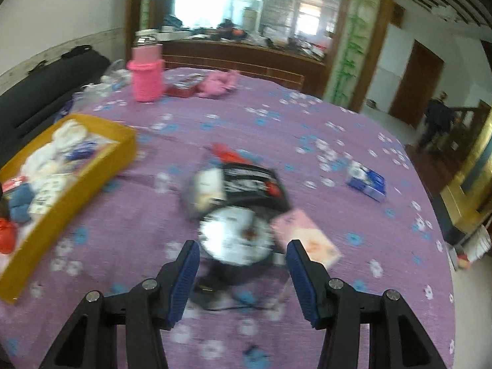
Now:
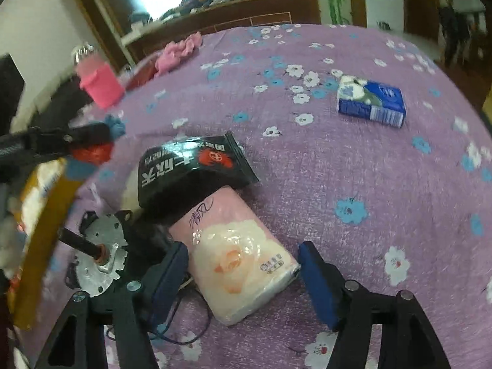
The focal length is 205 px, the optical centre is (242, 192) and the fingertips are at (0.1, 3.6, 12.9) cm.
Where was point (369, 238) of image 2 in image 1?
[363, 253]
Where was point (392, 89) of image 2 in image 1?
[380, 177]
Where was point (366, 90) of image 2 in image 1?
[367, 175]
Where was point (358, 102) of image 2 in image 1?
[361, 181]
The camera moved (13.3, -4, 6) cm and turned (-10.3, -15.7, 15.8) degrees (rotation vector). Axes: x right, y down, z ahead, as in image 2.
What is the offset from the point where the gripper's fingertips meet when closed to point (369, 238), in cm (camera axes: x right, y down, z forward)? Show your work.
In image 1: (363, 253)
Lens distortion: too large to triangulate
Estimated depth ≈ 11.1 cm
Right of the camera ≈ 8.2 cm
Down from the camera ≈ 2.9 cm
From the fingertips = (right, down, depth) - fingertips = (8.2, 2.9, 11.1) - (0.1, 3.6, 12.9) = (8.1, -0.7, -1.8) cm
If I closed now, would that point be between the fingertips? no
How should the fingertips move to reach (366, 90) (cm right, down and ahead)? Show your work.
In image 1: (367, 175)
Lens distortion: too large to triangulate
Estimated depth ≈ 15.6 cm
Right of the camera ≈ 12.3 cm
Down from the camera ≈ -10.1 cm
From the fingertips = (right, down, depth) - fingertips = (12.3, -10.1, 15.6) - (0.1, 3.6, 12.9) = (12.2, -13.7, 2.7) cm
If I closed now, would that point be between the fingertips? no
